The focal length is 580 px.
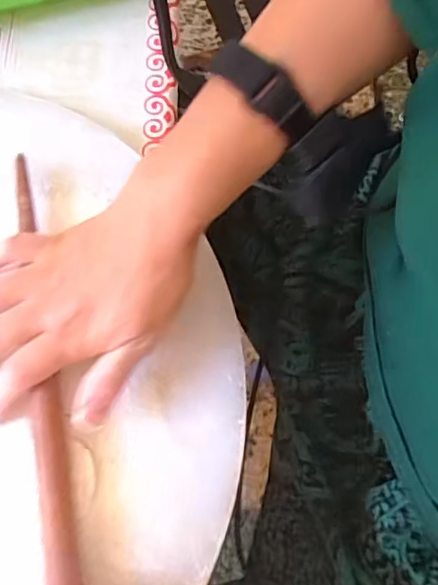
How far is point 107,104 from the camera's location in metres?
0.45

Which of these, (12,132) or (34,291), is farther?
(12,132)

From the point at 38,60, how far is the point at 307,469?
1.293 ft

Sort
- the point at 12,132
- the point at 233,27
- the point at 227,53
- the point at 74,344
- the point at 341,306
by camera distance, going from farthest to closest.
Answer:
1. the point at 233,27
2. the point at 341,306
3. the point at 12,132
4. the point at 74,344
5. the point at 227,53

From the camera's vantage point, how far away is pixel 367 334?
0.46 m

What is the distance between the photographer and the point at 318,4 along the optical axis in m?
0.30

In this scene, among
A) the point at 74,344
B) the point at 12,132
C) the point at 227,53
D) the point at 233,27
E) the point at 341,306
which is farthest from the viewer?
the point at 233,27

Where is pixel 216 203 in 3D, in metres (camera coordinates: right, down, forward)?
(-0.001, -0.050, 0.323)

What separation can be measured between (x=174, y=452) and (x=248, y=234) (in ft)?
0.72

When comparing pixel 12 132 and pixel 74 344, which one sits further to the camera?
pixel 12 132

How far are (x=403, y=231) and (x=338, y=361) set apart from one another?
0.639 ft

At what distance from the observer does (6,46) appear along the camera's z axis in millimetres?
460

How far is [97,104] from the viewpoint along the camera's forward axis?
0.45 metres

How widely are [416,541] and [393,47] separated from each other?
0.31 metres

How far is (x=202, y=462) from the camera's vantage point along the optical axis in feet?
1.21

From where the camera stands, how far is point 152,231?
1.071ft

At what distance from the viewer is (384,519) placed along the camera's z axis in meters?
0.43

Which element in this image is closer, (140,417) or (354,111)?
(354,111)

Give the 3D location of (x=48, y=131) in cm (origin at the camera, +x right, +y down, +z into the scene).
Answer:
(-12.5, -11.8, 41.1)

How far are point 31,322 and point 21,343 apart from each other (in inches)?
0.51

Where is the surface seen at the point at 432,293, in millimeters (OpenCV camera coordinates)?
(112, -1, 317)

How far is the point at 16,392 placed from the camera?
1.108 ft

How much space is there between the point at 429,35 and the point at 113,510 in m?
0.31
